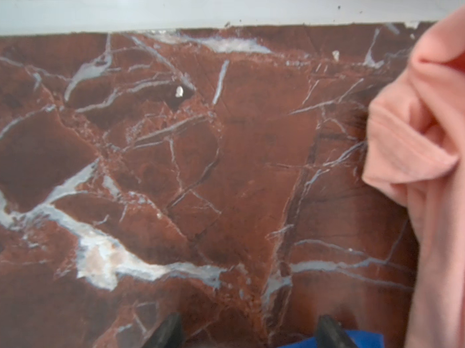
To get my fingers lined up with the peach tee at pixel column 453, row 169, which way and how far do I move sideways in centimetres? Number only. Positive means right. 7.5
For alignment with the peach tee at pixel column 453, row 169, how much vertical motion in the tool frame does the gripper need in centimetres? Number only. Count down as positive. -6.0
